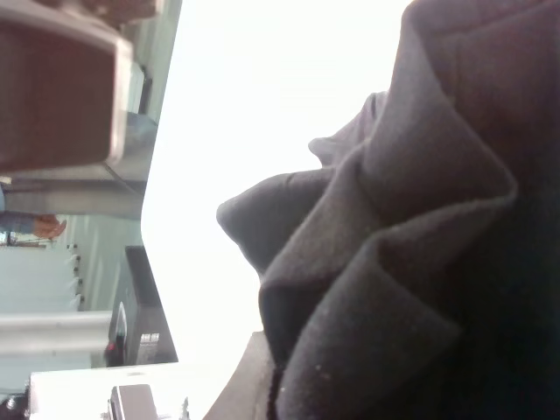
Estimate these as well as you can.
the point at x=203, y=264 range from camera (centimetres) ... 41.2
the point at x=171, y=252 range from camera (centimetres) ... 48.2
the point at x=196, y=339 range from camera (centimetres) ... 42.2
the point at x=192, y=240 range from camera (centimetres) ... 43.6
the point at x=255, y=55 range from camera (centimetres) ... 33.4
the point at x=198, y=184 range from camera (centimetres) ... 42.8
